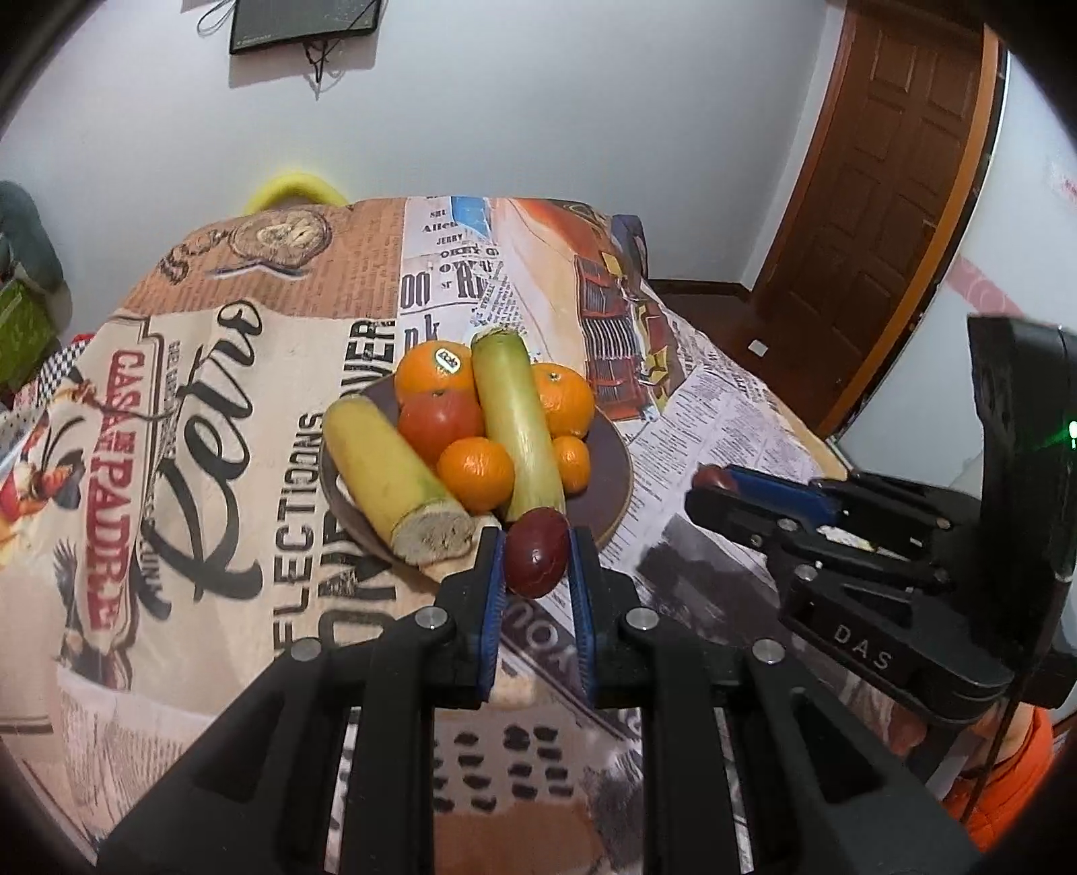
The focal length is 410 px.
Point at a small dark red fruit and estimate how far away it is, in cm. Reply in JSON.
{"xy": [536, 542], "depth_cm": 11.4}
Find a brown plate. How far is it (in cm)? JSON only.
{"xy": [600, 505], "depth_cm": 23.7}
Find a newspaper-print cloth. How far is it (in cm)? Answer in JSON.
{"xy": [200, 545], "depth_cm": 17.2}
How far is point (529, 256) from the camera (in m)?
0.433
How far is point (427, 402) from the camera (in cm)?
21.4
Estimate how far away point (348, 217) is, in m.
0.441
